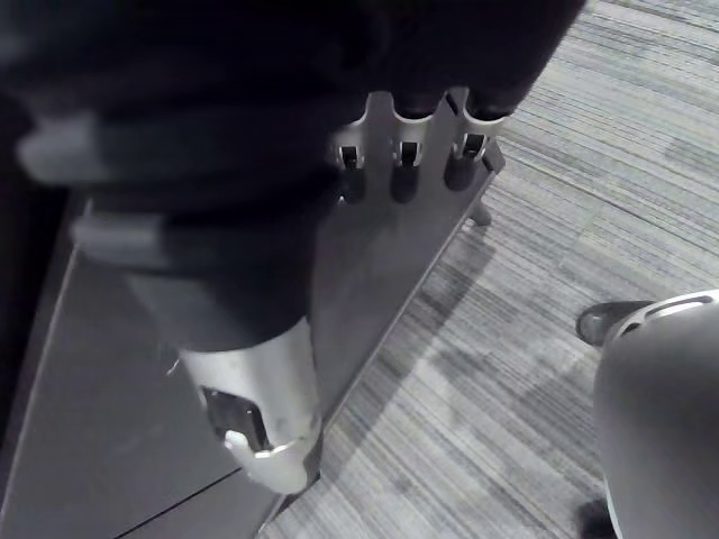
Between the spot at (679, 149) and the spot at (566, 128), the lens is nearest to the spot at (679, 149).
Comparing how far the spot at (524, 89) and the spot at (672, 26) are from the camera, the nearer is the spot at (524, 89).
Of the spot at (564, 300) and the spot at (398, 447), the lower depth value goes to the spot at (564, 300).
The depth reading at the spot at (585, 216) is 56.5 cm.
